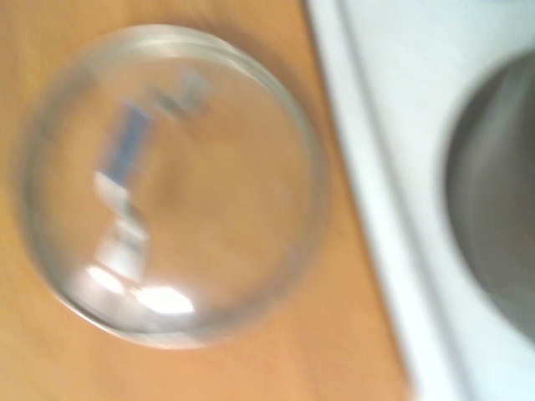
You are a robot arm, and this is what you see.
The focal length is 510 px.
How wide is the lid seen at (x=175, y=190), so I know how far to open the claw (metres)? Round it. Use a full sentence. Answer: Width-wise, the lid seen at (x=175, y=190) comes in at 0.17 metres.
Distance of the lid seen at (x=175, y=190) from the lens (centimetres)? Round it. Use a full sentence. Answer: Seen from the camera, the lid seen at (x=175, y=190) lies at a depth of 29 centimetres.
